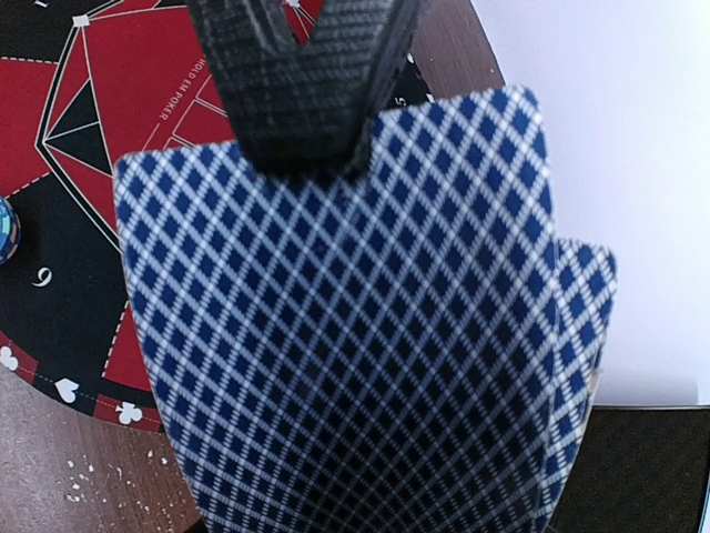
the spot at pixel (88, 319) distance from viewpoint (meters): 0.180
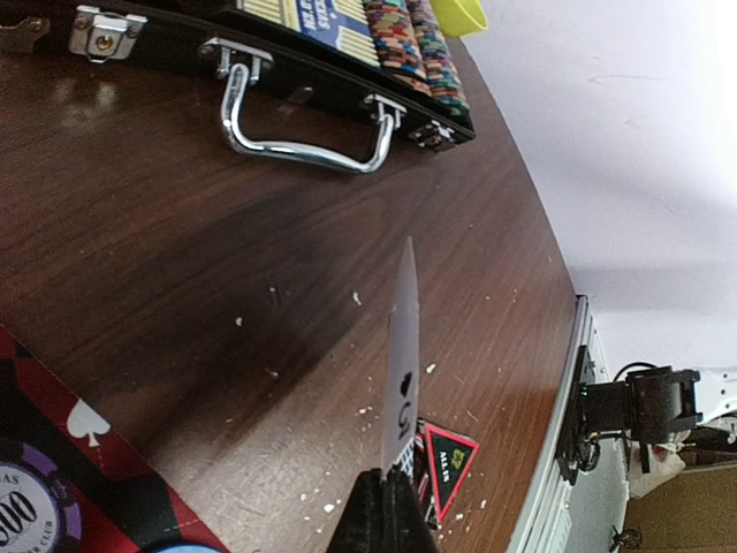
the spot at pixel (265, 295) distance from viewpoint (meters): 0.155
